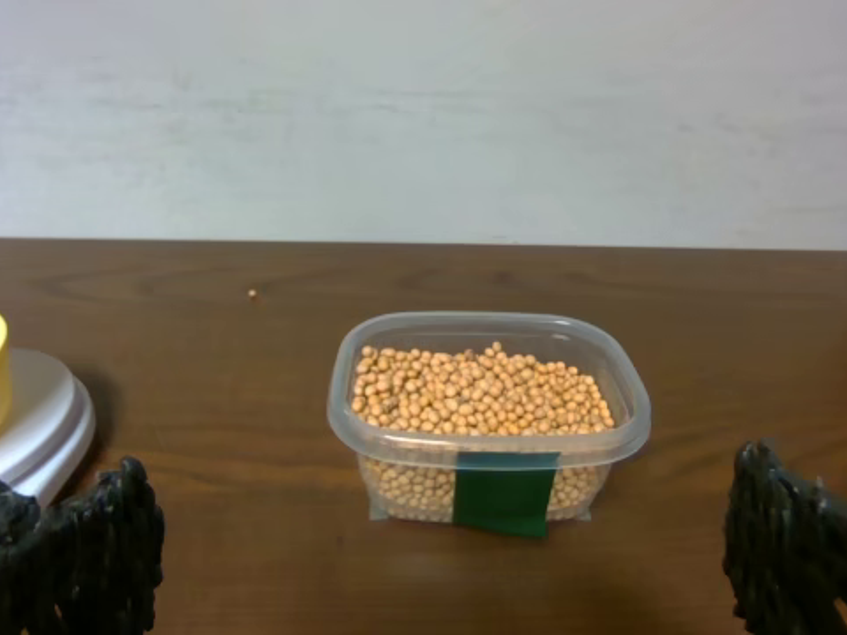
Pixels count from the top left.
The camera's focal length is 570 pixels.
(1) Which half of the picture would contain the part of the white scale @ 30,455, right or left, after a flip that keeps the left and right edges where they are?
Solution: left
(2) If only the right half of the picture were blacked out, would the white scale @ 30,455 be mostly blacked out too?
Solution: no
